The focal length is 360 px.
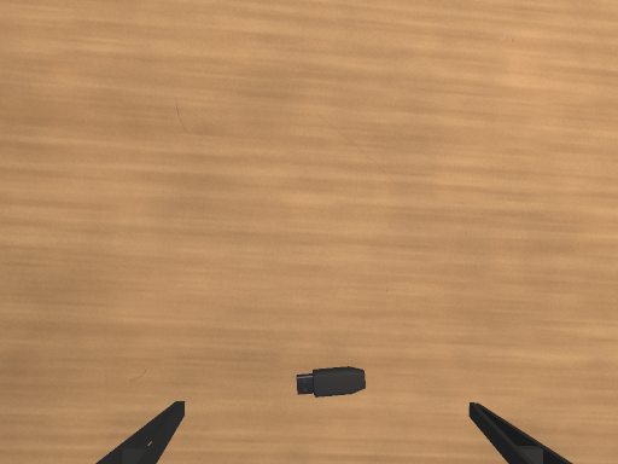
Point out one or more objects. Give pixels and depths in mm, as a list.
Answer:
- plug (331,382): 149 mm

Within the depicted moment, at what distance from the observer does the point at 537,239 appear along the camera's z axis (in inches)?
6.35

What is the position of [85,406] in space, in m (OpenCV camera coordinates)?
(-0.093, 0.072, 0.150)

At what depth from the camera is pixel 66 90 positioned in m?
0.15

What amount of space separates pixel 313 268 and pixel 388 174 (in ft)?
0.17

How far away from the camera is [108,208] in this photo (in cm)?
15.0

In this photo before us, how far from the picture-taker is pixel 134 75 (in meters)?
0.15

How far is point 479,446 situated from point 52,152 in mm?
222

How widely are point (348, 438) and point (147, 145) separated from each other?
151 mm

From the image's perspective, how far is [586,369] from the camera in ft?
0.53

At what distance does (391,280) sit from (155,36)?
0.473ft

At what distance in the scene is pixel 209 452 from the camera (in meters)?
0.15

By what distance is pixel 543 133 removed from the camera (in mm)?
161

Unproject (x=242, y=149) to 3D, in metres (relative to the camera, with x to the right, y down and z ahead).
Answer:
(-0.028, -0.035, 0.153)

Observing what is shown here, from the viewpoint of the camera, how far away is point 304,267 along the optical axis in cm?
15.5
